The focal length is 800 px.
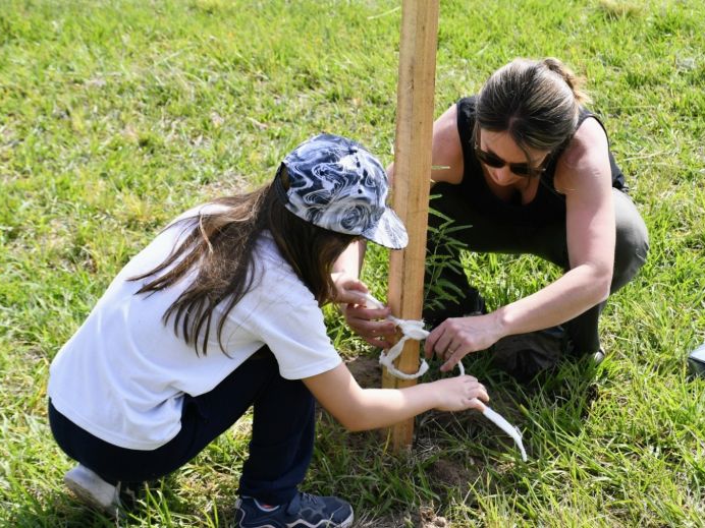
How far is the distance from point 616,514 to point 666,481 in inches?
6.6

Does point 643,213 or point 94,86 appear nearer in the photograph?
point 643,213

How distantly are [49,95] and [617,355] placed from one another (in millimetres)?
3148

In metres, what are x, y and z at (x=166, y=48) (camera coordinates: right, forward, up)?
(-1.07, 4.63, 1.25)

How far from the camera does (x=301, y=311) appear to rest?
5.80ft

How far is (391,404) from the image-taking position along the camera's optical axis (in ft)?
6.44

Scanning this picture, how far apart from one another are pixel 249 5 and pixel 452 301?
315cm

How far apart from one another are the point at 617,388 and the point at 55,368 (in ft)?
5.58

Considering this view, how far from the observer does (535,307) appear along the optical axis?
221 cm

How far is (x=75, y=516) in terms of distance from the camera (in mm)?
2127

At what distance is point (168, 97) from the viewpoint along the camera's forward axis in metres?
4.24

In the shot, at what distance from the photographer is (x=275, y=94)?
433cm

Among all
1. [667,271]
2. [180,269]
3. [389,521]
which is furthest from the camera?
[667,271]

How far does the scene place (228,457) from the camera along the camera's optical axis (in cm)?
233

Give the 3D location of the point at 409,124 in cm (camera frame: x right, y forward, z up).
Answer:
(13, 184, 32)

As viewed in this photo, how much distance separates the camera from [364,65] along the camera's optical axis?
445 centimetres

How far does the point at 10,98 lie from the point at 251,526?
302 cm

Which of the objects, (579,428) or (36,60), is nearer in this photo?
(579,428)

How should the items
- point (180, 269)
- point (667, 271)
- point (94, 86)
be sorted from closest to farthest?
point (180, 269) < point (667, 271) < point (94, 86)

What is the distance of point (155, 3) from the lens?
5229 mm

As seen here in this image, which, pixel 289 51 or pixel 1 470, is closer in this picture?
pixel 1 470

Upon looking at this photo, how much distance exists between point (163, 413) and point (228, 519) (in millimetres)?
510

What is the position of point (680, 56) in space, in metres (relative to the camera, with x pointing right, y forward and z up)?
(1.81, 4.42, 1.15)
